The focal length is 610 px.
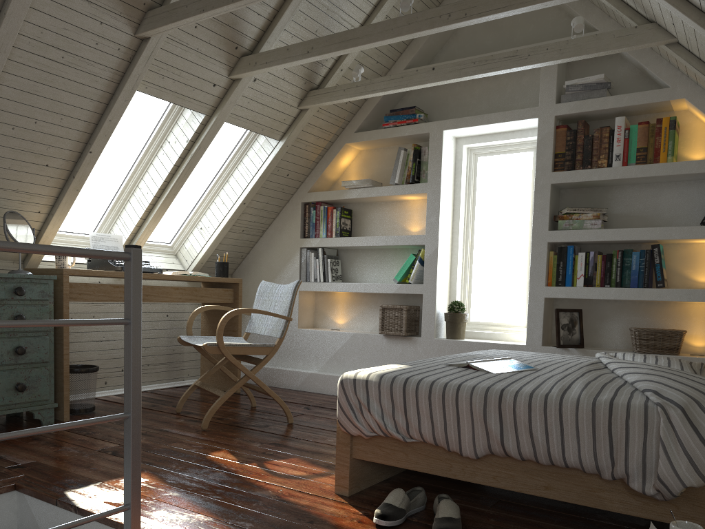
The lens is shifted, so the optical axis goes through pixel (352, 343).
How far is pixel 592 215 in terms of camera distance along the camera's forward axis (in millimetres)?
3378

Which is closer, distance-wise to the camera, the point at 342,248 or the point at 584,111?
the point at 584,111

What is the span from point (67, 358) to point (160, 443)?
811 millimetres

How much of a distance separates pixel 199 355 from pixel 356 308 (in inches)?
50.2

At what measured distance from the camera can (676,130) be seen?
3.19m

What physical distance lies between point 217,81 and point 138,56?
0.51m

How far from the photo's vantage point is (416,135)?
156 inches

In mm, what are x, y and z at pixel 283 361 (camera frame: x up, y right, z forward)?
(-138, -532, 4652)

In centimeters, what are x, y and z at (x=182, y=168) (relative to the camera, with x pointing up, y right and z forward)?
(104, -101, 360)

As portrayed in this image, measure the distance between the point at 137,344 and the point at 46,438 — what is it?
1.58m

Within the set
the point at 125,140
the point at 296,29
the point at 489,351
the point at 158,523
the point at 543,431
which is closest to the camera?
the point at 543,431

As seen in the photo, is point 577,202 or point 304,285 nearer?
point 577,202

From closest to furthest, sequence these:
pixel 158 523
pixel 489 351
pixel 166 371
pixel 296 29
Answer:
1. pixel 158 523
2. pixel 489 351
3. pixel 296 29
4. pixel 166 371

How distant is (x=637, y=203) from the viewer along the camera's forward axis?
11.2ft

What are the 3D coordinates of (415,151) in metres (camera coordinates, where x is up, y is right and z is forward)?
(1.25, 0.41, 3.93)

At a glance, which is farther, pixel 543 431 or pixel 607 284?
pixel 607 284

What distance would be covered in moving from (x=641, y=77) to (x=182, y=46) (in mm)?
2486

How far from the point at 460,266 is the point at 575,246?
82cm

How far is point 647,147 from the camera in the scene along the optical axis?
324cm

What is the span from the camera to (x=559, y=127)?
3.48 metres

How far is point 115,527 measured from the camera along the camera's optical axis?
6.08ft

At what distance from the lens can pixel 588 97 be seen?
337 centimetres

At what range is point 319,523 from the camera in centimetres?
188
